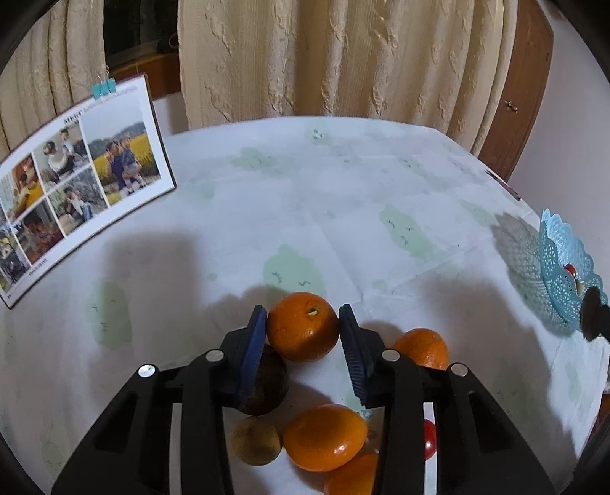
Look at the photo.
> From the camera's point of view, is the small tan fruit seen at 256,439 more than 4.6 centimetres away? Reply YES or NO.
YES
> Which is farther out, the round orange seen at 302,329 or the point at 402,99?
the point at 402,99
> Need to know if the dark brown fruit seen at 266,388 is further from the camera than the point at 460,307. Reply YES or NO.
NO
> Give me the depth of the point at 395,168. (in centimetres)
30 centimetres
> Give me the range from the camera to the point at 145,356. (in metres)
0.12 metres
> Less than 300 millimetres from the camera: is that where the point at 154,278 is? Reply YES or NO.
YES
